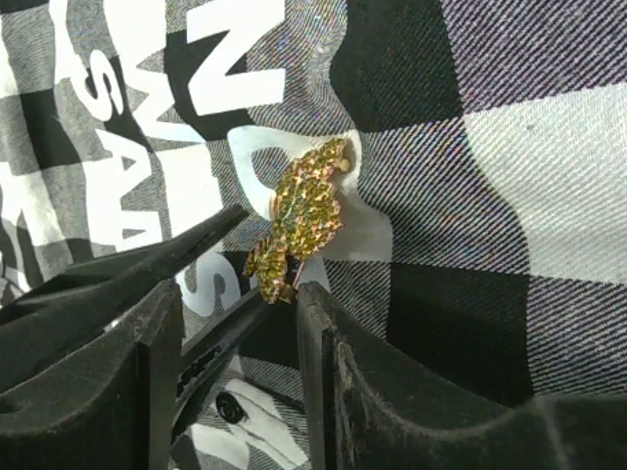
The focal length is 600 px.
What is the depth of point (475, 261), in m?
0.128
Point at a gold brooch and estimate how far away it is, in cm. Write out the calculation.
Pixel: (304, 206)
Edges: (268, 302), (337, 138)
Size in the image = √((337 - 268)² + (302 - 138)²) = 178 px
Real size ≈ 4.6 cm
Distance from the camera = focal length · real size / size in the image = 600 · 4.6 / 178 = 15.5 cm
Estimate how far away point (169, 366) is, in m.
0.118
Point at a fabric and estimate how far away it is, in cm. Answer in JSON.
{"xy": [547, 46], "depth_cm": 10.5}
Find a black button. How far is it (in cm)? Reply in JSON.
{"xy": [231, 412], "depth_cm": 22.0}
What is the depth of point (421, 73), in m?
0.127
